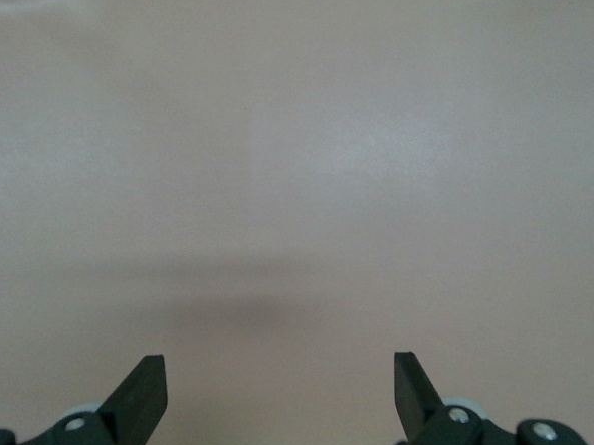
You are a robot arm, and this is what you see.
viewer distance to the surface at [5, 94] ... 0.66 m.
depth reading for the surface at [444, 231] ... 0.63 m.
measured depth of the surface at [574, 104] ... 0.61 m.
